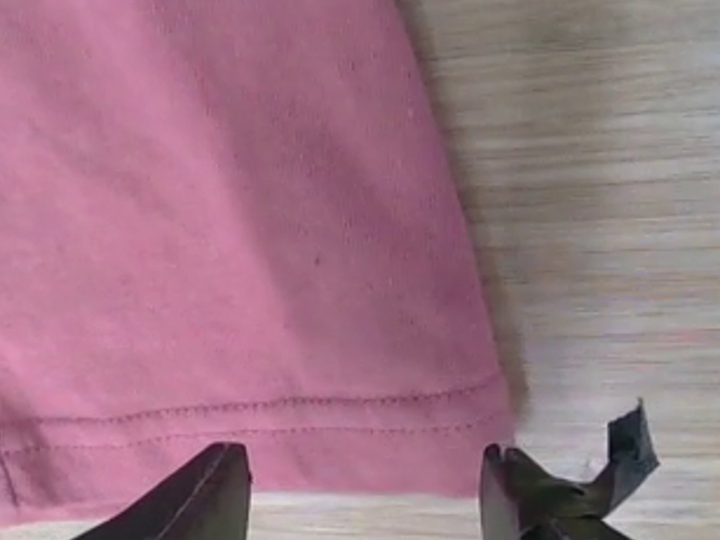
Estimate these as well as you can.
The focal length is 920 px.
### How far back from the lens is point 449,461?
The depth is 17.9 cm.

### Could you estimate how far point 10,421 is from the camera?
Roughly 19.9 cm from the viewpoint.

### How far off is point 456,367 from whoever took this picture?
16.9 cm.

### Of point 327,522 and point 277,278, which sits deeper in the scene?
Point 327,522 is the more distant one.

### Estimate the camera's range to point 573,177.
15.2 cm, roughly.

